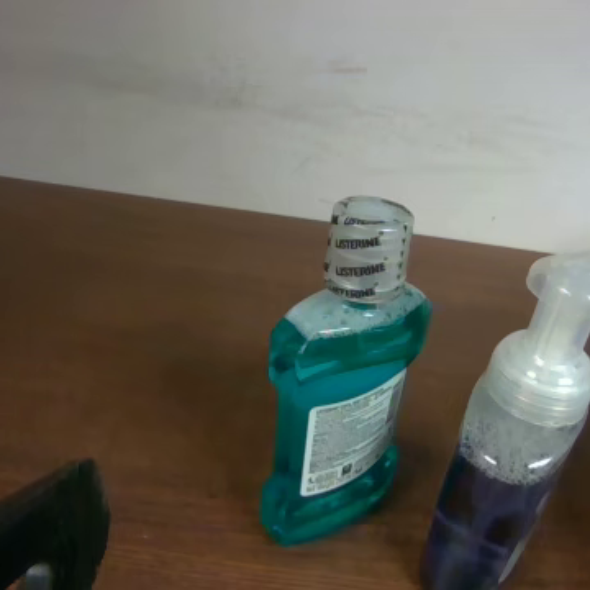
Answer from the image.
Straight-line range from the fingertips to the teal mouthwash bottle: 0.11 m.
